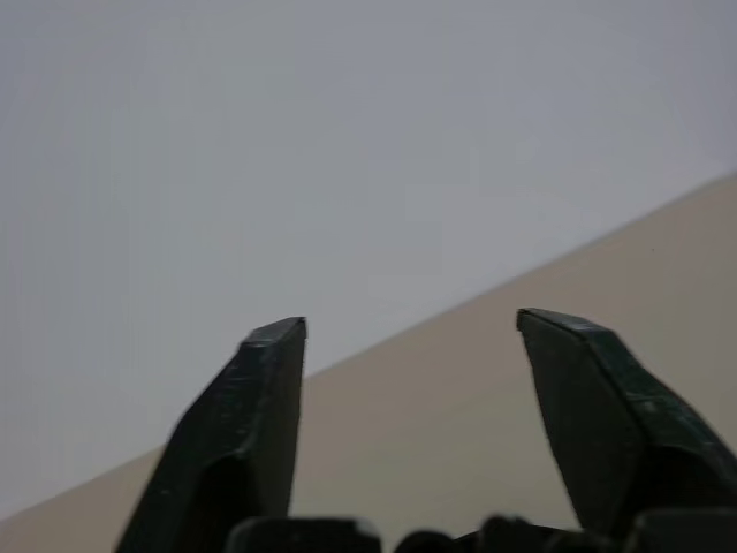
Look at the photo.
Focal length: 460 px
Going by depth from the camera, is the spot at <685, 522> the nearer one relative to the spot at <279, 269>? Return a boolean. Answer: True
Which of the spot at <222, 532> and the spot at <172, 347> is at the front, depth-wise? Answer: spot at <222, 532>
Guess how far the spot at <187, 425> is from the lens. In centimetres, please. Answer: 6.3
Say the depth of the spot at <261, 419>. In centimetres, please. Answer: 6.3
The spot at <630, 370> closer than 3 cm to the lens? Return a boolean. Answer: False
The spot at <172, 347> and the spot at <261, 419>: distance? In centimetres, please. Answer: 55.5
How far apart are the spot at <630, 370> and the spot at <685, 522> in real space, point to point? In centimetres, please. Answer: 2.2
